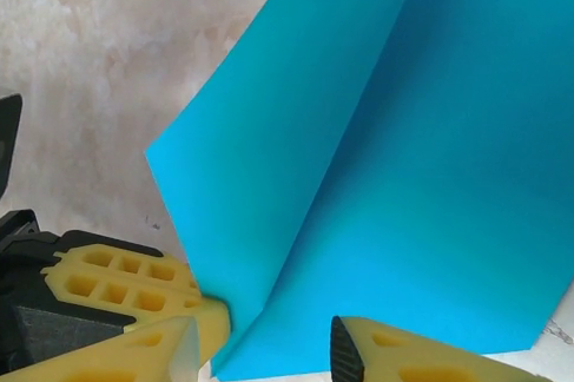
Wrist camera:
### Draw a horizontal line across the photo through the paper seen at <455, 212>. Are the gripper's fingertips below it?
yes

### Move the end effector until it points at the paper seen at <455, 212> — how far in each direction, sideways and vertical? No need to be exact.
right: 6 centimetres; up: 0 centimetres

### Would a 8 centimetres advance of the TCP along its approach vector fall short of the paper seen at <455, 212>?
no

